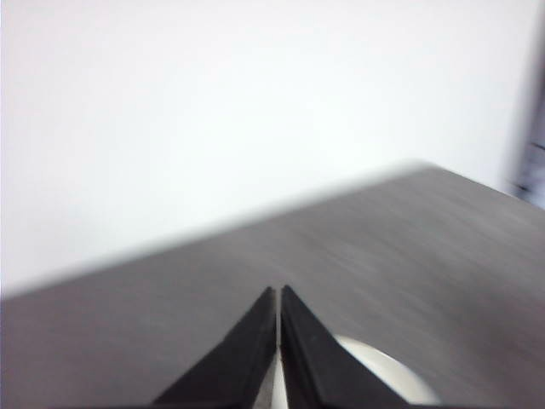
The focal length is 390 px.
Of the point at x=150, y=203 and the point at x=339, y=158, the camera is farther from the point at x=339, y=158.
The distance from the camera to the point at x=461, y=277 comes out to 0.763m.
Measured in 3D, the distance from the point at x=394, y=249 to the point at x=150, y=203 is 0.518m.
The distance from the camera to the point at x=160, y=310 is 0.653m.
